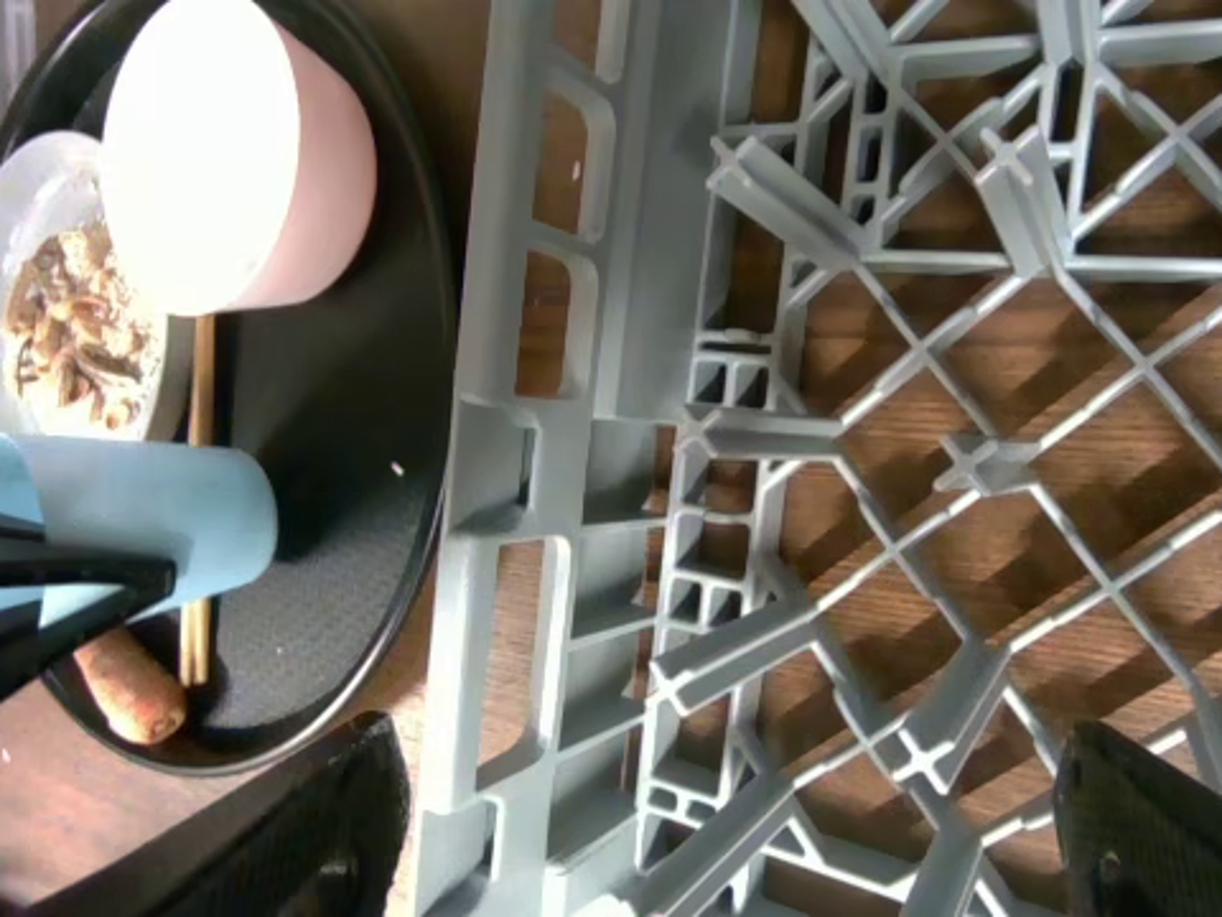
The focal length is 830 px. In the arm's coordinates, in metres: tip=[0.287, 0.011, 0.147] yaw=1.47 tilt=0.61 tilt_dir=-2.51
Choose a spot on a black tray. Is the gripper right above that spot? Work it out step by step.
Black tray: at (332, 365)
Where the gripper would land: (942, 595)
Error right in the picture ≈ -0.255 m
Error up in the picture ≈ 0.076 m
Picture right, in the arm's axes = (cos(yaw), sin(yaw)) = (cos(1.47), sin(1.47)) = (0.101, 0.995)
Picture up, in the arm's axes = (-sin(yaw), cos(yaw)) = (-0.995, 0.101)
Move = error right * picture right + error up * picture up = -0.255 * (0.101, 0.995) + 0.076 * (-0.995, 0.101) = (-0.101, -0.246) m
Target = tip + move = (0.287, 0.011) + (-0.101, -0.246) = (0.186, -0.235) m
Distance to move = sqrt((-0.101)^2 + (-0.246)^2) = 0.266 m
Lined up (within 0.02 m)? 0.266 >= 0.02, so no
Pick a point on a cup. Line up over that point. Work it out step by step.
Cup: at (141, 497)
Where the gripper would land: (942, 595)
Error right in the picture ≈ -0.276 m
Error up in the picture ≈ 0.021 m
Picture right, in the arm's axes = (cos(yaw), sin(yaw)) = (cos(1.47), sin(1.47)) = (0.101, 0.995)
Picture up, in the arm's axes = (-sin(yaw), cos(yaw)) = (-0.995, 0.101)
Move = error right * picture right + error up * picture up = -0.276 * (0.101, 0.995) + 0.021 * (-0.995, 0.101) = (-0.049, -0.272) m
Target = tip + move = (0.287, 0.011) + (-0.049, -0.272) = (0.238, -0.261) m
Distance to move = sqrt((-0.049)^2 + (-0.272)^2) = 0.276 m
Lined up before moving (within 0.02 m)? 0.276 >= 0.02, so no
